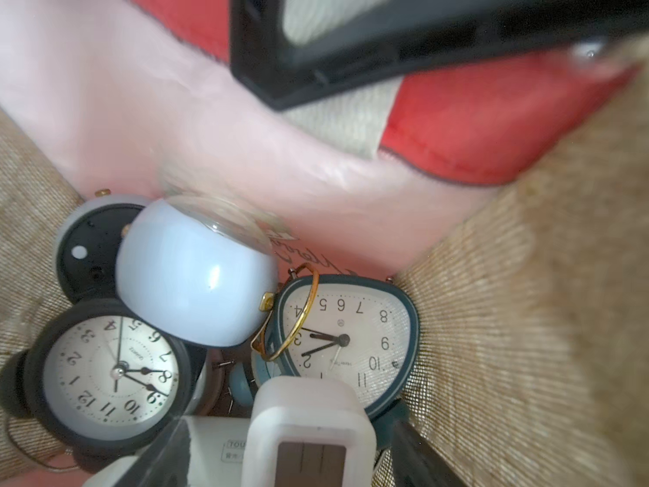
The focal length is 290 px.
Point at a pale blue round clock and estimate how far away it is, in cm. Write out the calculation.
Pixel: (192, 275)
Edge pixels: (120, 243), (273, 293)
Span in pixels = √((273 - 120)² + (293 - 243)²) = 161 px
Actual span ≈ 8.1 cm
Depth = focal length × actual span / span in pixels = 290 × 8.1 / 161 = 14.6 cm
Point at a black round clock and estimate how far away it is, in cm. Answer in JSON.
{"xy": [111, 375], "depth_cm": 16.2}
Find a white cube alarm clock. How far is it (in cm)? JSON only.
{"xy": [305, 448], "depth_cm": 11.6}
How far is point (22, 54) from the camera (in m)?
0.12
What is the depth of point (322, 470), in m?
0.12
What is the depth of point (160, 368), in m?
0.16
